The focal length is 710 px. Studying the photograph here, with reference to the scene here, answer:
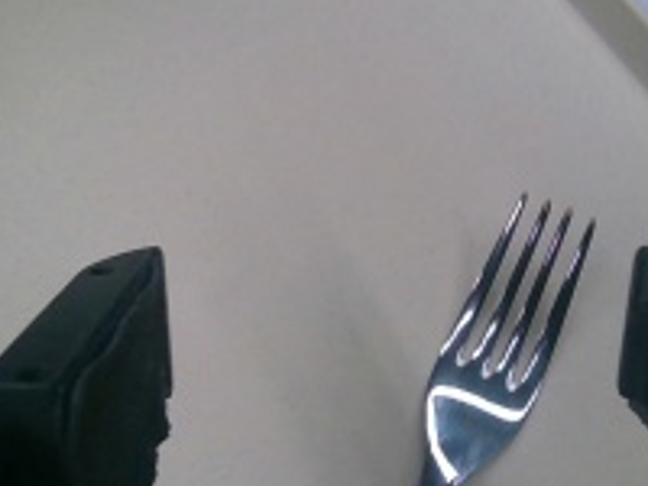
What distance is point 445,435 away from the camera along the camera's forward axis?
0.540 feet

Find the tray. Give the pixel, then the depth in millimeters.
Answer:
(50,105), 217 millimeters

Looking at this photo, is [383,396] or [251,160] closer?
[383,396]

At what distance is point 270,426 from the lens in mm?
172

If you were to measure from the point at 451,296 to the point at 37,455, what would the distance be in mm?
128

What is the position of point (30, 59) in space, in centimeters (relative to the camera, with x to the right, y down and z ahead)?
(-9.3, -5.8, 22.5)

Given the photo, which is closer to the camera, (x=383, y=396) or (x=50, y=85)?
(x=383, y=396)

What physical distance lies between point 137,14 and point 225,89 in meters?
0.044

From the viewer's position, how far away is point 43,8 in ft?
0.767

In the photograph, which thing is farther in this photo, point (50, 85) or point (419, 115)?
point (50, 85)

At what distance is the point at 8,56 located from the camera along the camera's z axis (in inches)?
8.95

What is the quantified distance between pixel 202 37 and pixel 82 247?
0.076m

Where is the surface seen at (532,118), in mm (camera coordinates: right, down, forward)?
(58, -35, 195)

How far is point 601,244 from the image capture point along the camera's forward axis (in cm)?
17.9

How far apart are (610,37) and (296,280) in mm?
112

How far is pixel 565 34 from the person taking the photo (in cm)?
20.4

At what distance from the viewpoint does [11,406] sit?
0.215 feet

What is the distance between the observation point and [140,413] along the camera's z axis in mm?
86
